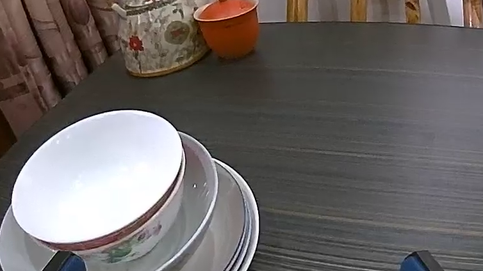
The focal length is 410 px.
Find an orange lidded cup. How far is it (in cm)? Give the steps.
Pixel: (229, 26)
Edge pixels: (198, 27), (258, 24)
Apparent size = √((258 − 198)² + (27 − 24)²) = 60 px
True size ≈ 7.6 cm
Distance from the camera = focal length × true size / apparent size = 410 × 7.6 / 60 = 51.9 cm
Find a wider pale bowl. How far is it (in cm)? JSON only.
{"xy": [200, 195], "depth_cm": 22.6}
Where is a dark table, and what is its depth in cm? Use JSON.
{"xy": [437, 157], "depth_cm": 31.5}
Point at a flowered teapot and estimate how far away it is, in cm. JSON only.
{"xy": [162, 29], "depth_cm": 50.6}
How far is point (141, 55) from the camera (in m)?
0.525
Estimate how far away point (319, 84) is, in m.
0.439
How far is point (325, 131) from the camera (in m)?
0.372
